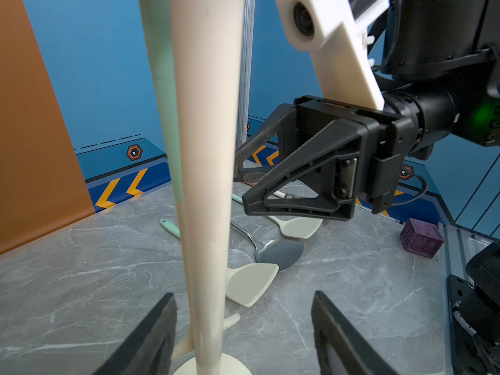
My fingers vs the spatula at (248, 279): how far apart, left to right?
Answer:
6 millimeters to the right.
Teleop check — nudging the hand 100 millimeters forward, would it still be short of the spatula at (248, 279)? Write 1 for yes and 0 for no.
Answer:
1
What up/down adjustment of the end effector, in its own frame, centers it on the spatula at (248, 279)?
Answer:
248 millimeters down.
